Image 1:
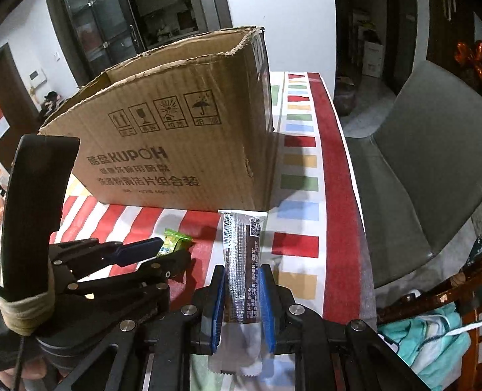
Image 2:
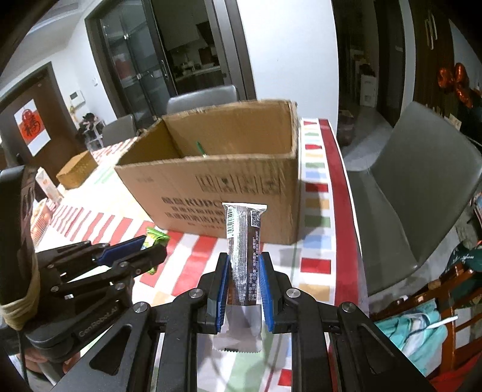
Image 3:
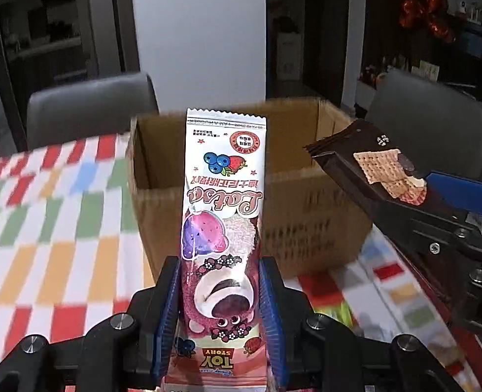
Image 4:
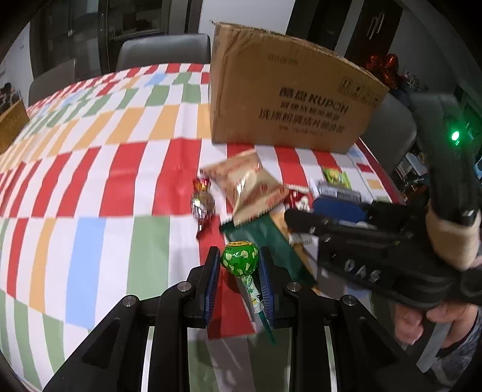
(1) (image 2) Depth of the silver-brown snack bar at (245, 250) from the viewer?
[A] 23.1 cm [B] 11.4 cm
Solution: [B]
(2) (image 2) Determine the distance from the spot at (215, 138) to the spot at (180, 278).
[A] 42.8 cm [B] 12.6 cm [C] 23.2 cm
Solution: [C]
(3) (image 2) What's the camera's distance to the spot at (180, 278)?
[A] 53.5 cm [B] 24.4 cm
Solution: [B]
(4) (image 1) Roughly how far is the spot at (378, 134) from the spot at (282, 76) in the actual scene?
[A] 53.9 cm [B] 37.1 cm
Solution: [B]
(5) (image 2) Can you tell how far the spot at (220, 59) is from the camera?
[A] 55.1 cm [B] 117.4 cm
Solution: [B]
